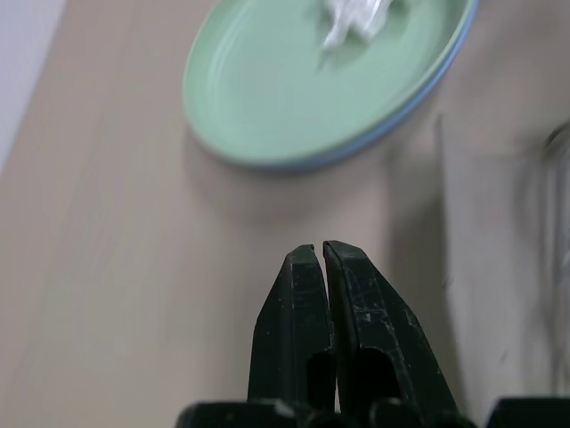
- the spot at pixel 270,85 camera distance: 0.244 meters
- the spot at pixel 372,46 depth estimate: 0.212 meters
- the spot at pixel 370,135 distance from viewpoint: 0.188 meters
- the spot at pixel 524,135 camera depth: 0.163 meters
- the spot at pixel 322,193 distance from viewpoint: 0.206 meters
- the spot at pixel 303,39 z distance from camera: 0.243 meters
